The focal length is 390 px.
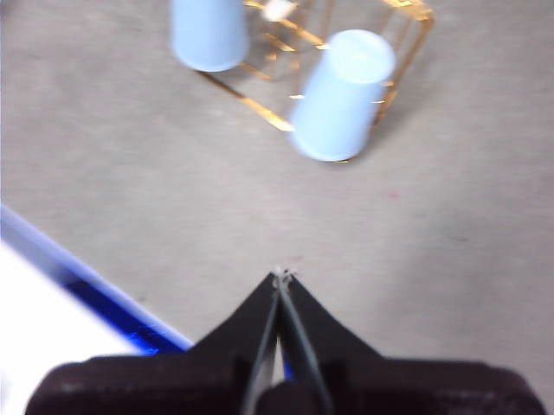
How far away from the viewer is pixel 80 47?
0.465 meters

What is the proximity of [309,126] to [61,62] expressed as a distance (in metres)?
0.307

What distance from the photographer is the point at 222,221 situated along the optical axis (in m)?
0.419

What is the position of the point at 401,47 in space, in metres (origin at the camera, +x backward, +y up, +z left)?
(-0.509, 0.207, -0.152)

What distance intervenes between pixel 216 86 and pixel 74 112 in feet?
0.529

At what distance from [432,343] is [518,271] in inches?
5.15

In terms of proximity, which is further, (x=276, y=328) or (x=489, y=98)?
(x=489, y=98)

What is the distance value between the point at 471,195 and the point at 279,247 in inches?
9.14

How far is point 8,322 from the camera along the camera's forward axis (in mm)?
367

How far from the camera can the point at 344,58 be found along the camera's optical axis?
0.318 meters

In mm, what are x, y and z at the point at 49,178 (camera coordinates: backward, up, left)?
(-414, 29, 247)

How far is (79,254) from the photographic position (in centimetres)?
39.3

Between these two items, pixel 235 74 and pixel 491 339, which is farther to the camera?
pixel 235 74

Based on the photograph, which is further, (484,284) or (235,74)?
(235,74)

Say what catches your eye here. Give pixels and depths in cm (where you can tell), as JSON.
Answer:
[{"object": "cup rack", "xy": [260, 108], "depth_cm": 46.4}, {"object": "blue strip", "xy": [104, 294]}]

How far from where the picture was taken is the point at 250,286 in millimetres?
402

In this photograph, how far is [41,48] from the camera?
45.9 cm

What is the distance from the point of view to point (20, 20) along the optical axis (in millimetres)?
469
